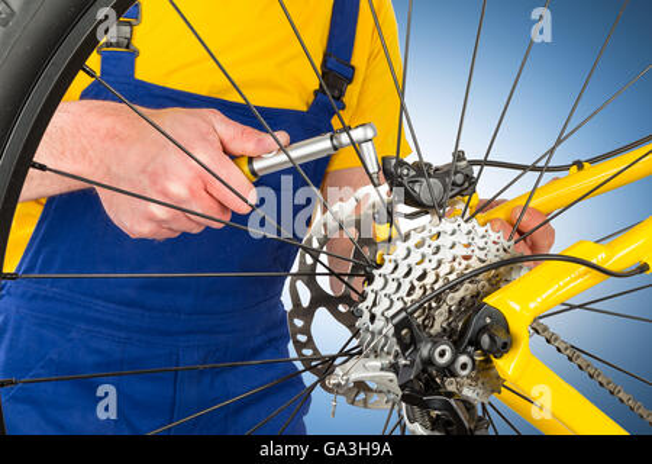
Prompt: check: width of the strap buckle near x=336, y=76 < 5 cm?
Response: yes

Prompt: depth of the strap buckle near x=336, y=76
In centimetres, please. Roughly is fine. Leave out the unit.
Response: 96

